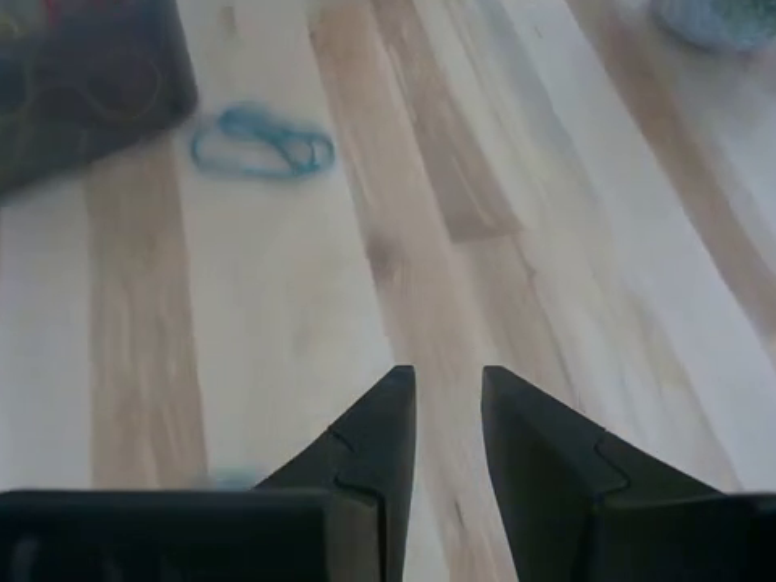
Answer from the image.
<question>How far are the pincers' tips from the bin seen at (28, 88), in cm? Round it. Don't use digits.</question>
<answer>twenty-four centimetres</answer>
